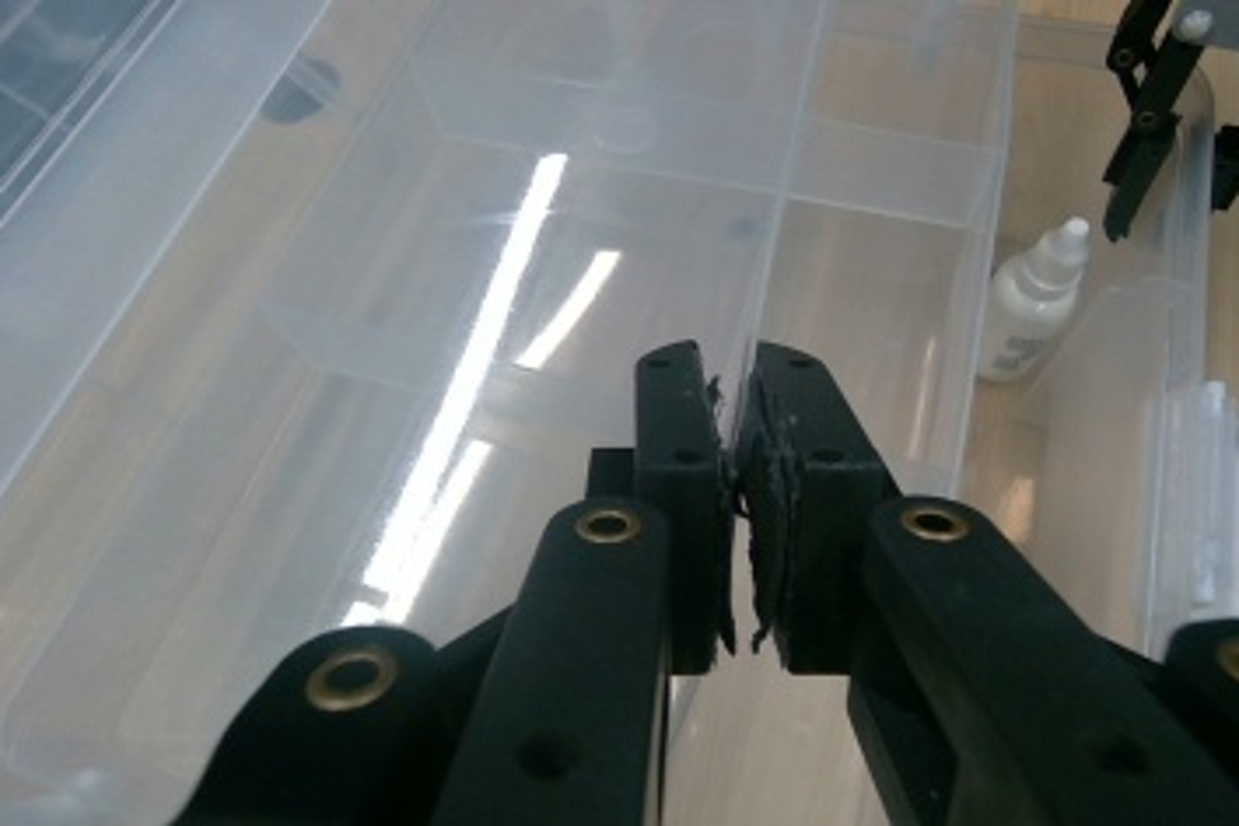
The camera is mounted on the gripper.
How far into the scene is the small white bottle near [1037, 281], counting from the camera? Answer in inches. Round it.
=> 10
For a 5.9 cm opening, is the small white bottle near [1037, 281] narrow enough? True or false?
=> true
